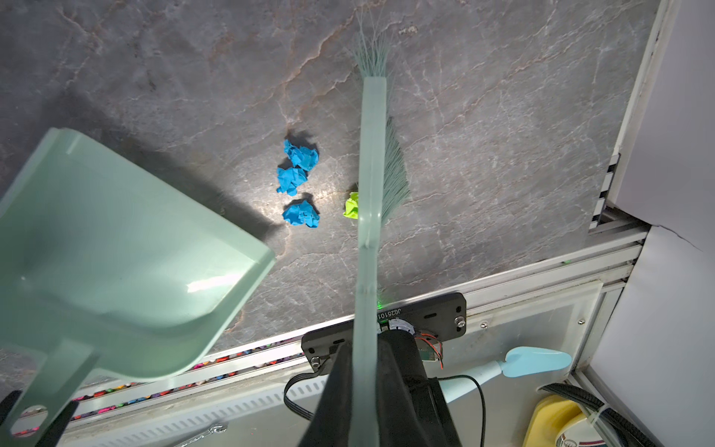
Find the distance between the black base plate near (x=422, y=309) and the camera. Tell me briefly.
The black base plate near (x=422, y=309) appears at a camera distance of 29.8 centimeters.

Find the distance between the spot at pixel (x=440, y=240) and the camera. Tell me briefly.
The spot at pixel (x=440, y=240) appears at a camera distance of 25.2 centimeters.

Find the distance between the spot at pixel (x=134, y=155) and the camera. Tell me briefly.
The spot at pixel (x=134, y=155) appears at a camera distance of 17.6 centimeters.

Find the distance between the spot at pixel (x=360, y=316) and the camera. Tell me briefly.
The spot at pixel (x=360, y=316) appears at a camera distance of 9.1 centimeters.

Find the distance between the spot at pixel (x=203, y=427) and the camera. Tell me briefly.
The spot at pixel (x=203, y=427) appears at a camera distance of 35.4 centimeters.

Find the distance between the spot at pixel (x=103, y=337) and the camera. Tell me briefly.
The spot at pixel (x=103, y=337) appears at a camera distance of 18.7 centimeters.

Find the distance between the spot at pixel (x=251, y=291) and the camera. Tell me briefly.
The spot at pixel (x=251, y=291) appears at a camera distance of 20.6 centimeters.

